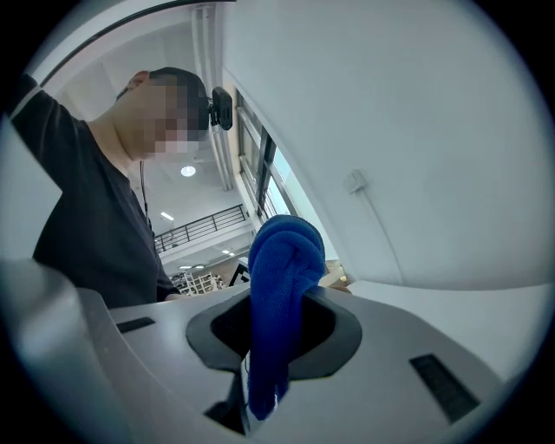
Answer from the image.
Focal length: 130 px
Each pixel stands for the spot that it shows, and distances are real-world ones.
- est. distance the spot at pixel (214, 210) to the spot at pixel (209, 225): 0.6 metres
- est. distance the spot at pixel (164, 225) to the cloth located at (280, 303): 6.1 metres
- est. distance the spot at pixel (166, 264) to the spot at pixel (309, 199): 5.7 metres
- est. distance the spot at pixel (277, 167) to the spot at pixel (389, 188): 1.8 metres
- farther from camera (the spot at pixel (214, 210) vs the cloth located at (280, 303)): the spot at pixel (214, 210)
